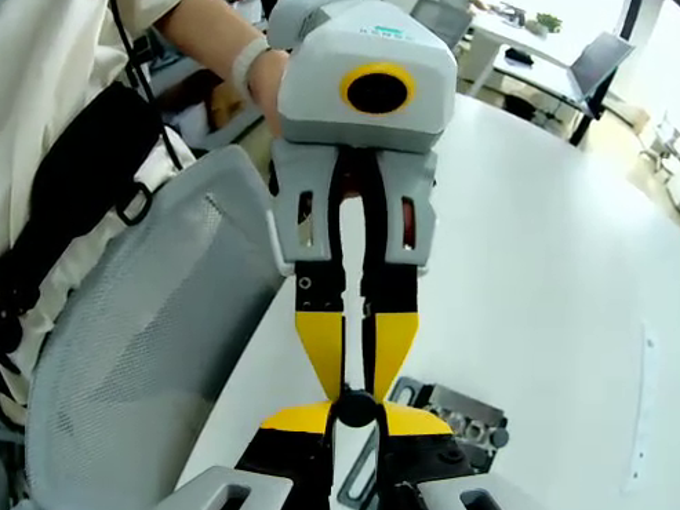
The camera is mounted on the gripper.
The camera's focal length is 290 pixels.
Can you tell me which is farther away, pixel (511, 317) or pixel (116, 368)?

pixel (511, 317)

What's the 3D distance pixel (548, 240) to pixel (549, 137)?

roughly 14.5 inches

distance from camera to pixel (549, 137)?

roughly 21.5 inches

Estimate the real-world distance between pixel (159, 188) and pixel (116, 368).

roughly 7.3 inches

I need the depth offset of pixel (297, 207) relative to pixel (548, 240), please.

roughly -9.6 inches

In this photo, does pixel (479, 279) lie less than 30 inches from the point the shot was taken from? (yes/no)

yes

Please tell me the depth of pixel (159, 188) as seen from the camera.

roughly 9.3 inches

